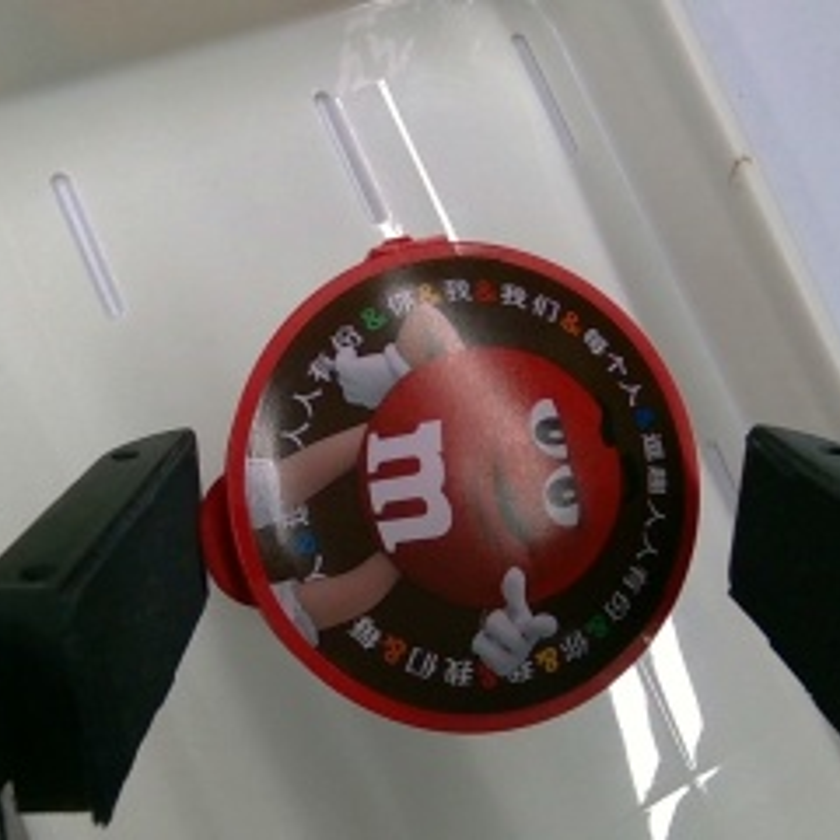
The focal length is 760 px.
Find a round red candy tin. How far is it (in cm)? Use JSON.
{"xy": [453, 498], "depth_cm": 9.7}
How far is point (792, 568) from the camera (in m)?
0.09
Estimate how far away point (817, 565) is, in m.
0.08
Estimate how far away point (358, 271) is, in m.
0.09
